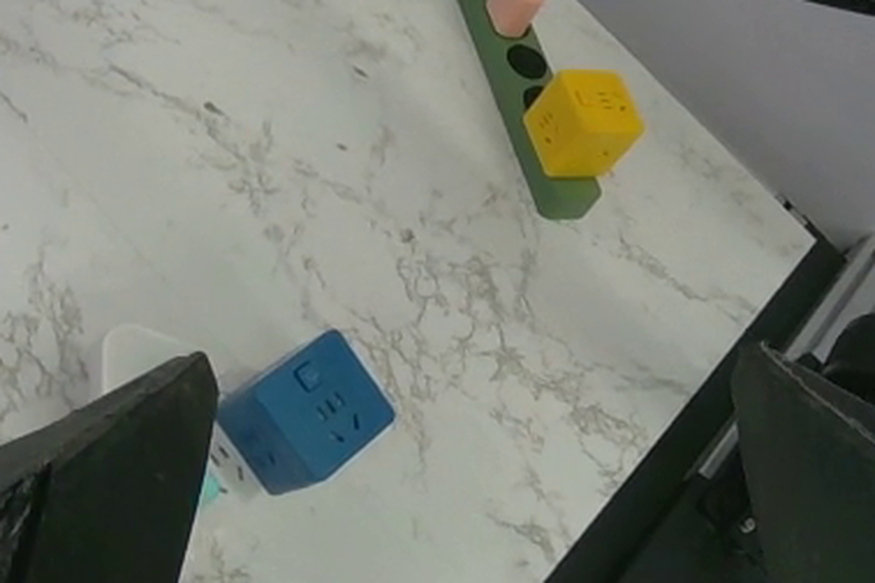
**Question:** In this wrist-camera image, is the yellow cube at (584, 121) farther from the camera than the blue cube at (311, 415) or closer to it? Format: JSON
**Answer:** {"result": "farther"}

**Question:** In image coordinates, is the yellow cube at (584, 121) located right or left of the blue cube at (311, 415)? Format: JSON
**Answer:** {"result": "right"}

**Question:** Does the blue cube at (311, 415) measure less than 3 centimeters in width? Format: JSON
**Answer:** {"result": false}

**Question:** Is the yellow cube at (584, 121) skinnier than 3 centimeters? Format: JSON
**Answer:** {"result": false}

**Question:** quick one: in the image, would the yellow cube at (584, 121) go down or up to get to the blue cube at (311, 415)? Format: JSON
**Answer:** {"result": "down"}

